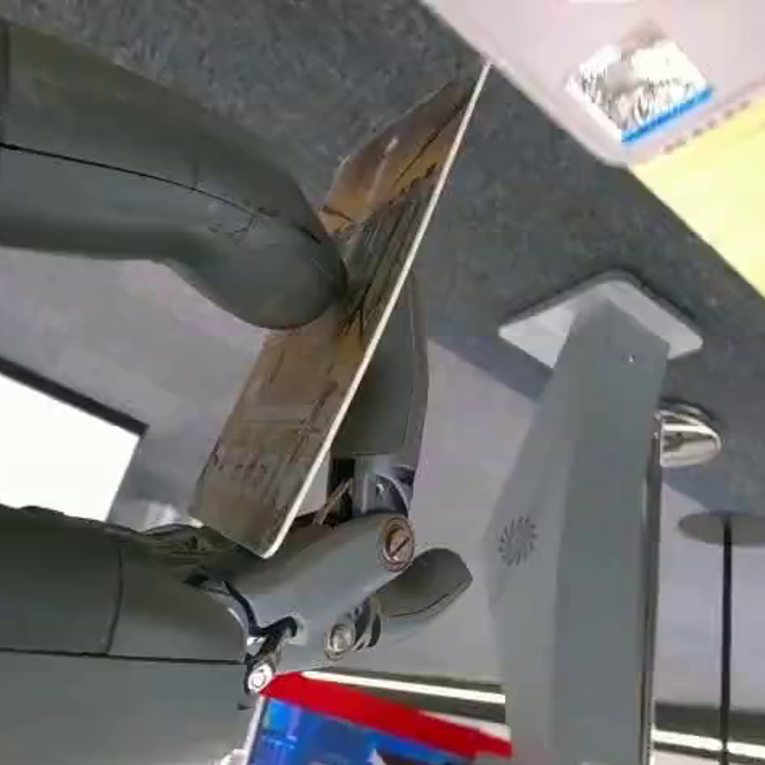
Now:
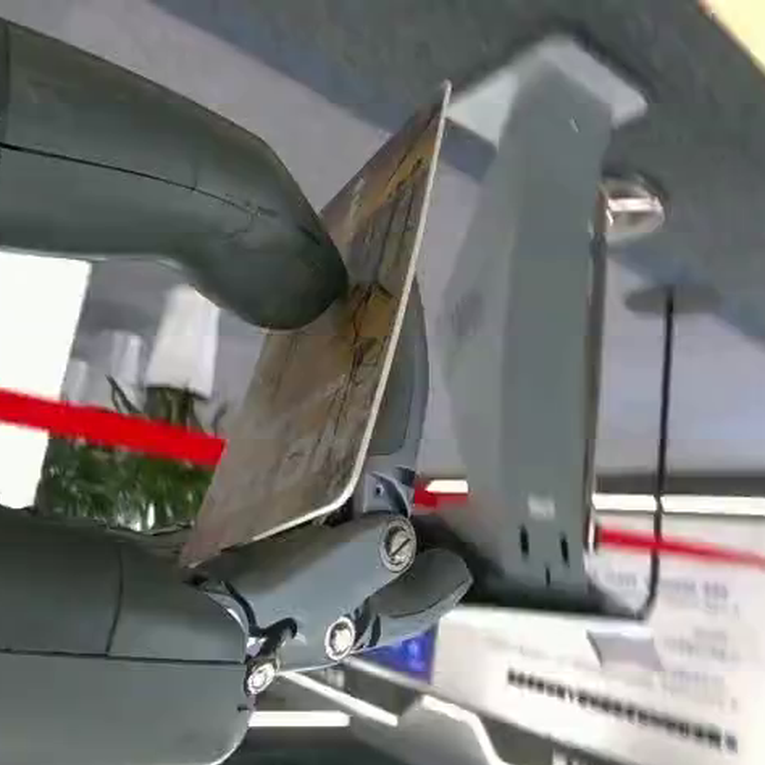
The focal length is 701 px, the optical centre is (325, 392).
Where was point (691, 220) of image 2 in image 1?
[748, 451]
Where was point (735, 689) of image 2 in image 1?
out of view
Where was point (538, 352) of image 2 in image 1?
[593, 589]
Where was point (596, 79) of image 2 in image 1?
[651, 316]
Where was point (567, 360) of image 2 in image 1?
[624, 600]
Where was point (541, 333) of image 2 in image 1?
[597, 568]
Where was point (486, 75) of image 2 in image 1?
[544, 304]
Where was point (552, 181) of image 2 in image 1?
[608, 411]
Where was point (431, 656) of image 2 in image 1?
out of view
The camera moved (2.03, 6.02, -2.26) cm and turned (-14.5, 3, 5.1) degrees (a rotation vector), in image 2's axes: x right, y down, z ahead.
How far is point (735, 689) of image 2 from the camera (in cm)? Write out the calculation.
In image 1: out of view, so can't triangulate
Estimated depth ≈ 480.7 cm
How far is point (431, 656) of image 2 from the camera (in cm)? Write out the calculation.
In image 1: out of view, so can't triangulate
Estimated depth ≈ 717.2 cm
